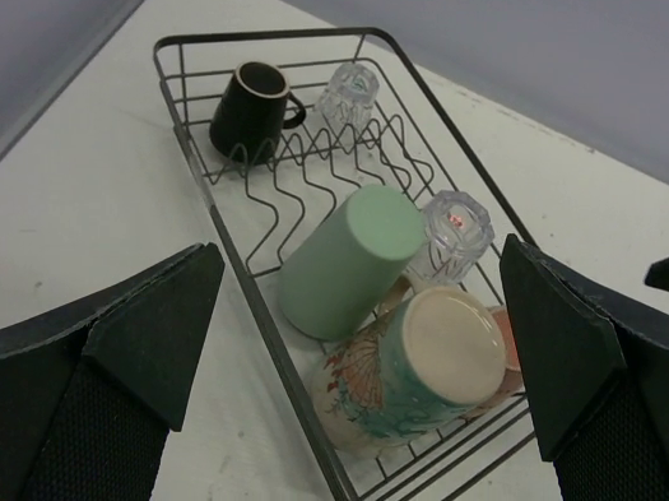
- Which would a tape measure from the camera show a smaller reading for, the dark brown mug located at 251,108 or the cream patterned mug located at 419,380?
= the cream patterned mug
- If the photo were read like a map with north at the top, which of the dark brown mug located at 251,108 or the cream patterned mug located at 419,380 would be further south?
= the cream patterned mug
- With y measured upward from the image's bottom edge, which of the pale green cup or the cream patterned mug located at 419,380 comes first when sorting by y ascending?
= the cream patterned mug
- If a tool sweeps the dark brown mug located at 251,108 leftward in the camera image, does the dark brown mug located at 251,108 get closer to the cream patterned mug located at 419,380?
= no
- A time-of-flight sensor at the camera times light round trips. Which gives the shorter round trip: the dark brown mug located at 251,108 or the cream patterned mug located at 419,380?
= the cream patterned mug
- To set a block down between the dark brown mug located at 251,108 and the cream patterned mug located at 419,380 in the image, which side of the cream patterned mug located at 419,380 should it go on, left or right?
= left
